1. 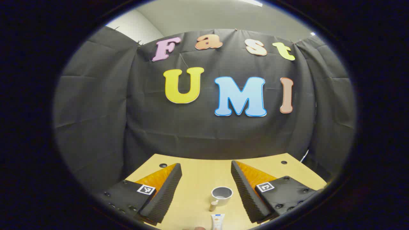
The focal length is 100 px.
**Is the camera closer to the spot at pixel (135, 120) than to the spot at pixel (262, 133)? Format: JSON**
{"answer": false}

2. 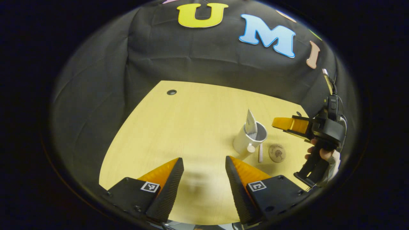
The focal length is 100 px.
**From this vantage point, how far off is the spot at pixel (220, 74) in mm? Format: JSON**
{"answer_mm": 595}

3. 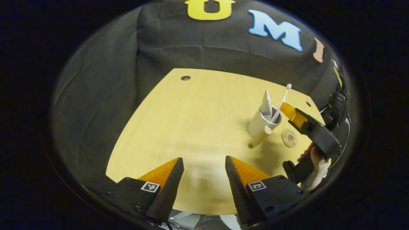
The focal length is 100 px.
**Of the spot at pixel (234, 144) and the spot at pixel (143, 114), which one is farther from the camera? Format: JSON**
{"answer": "spot at pixel (143, 114)"}

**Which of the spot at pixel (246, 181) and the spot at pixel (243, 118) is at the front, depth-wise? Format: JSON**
{"answer": "spot at pixel (246, 181)"}

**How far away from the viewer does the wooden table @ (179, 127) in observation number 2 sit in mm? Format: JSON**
{"answer_mm": 413}

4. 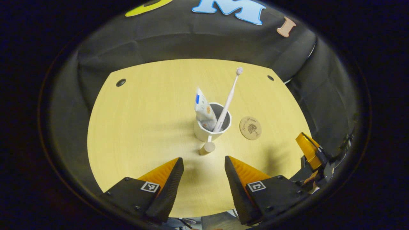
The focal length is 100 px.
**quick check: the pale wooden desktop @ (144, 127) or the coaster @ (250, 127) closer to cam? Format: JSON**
{"answer": "pale wooden desktop"}

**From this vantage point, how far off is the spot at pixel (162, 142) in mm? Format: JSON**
{"answer_mm": 238}

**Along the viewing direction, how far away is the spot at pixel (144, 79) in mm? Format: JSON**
{"answer_mm": 319}

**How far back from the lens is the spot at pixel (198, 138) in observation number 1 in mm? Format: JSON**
{"answer_mm": 781}

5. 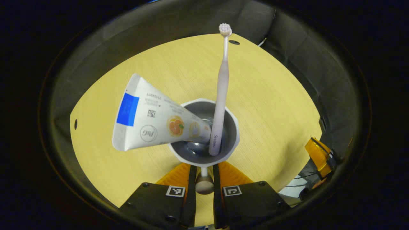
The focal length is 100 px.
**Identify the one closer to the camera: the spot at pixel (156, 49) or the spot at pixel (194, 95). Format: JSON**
{"answer": "spot at pixel (194, 95)"}

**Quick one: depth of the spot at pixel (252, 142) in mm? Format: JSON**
{"answer_mm": 202}

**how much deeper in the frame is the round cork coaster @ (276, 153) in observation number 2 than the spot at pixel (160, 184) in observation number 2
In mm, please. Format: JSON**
{"answer_mm": 259}

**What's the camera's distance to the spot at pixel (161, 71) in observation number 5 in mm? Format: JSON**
{"answer_mm": 235}

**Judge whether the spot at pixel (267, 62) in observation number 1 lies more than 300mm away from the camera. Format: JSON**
{"answer": true}

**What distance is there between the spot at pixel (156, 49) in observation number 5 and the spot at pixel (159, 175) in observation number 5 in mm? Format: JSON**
{"answer_mm": 435}

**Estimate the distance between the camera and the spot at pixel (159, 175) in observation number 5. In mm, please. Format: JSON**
{"answer_mm": 159}

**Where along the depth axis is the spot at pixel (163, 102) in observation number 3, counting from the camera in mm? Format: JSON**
{"answer_mm": 451}

